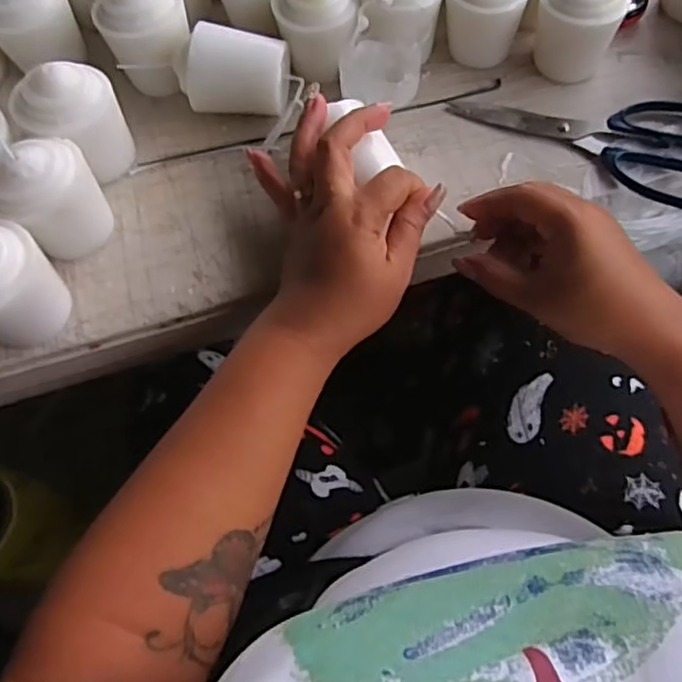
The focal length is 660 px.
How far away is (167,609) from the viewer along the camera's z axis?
0.319 m

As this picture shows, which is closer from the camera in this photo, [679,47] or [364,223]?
[364,223]

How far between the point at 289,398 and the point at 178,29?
0.263 m

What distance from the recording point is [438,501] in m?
0.423

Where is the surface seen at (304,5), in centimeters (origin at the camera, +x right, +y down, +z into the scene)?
(-2.3, -22.0, 41.4)

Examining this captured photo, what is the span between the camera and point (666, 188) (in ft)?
1.384

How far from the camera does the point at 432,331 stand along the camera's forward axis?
0.595m

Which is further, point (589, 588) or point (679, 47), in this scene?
point (679, 47)

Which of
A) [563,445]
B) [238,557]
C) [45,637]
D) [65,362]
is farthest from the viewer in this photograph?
[563,445]

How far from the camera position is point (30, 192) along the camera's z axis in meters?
0.369

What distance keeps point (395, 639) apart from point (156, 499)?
0.141 meters

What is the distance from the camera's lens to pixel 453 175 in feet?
1.406

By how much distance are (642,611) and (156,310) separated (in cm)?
30.3

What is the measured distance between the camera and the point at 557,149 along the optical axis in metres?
0.428

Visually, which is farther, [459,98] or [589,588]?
[459,98]

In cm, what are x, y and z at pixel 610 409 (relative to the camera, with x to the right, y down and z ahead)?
(20.1, 4.9, 47.9)

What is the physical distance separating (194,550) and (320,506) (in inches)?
7.47

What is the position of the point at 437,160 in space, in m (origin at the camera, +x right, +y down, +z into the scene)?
(0.066, -0.123, 0.432)

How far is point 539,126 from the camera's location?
17.03 inches

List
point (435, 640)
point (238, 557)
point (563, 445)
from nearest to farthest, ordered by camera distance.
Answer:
point (435, 640), point (238, 557), point (563, 445)

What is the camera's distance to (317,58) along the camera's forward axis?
43.2 cm

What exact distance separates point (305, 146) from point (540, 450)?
271 mm

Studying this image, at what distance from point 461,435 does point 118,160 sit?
317 mm
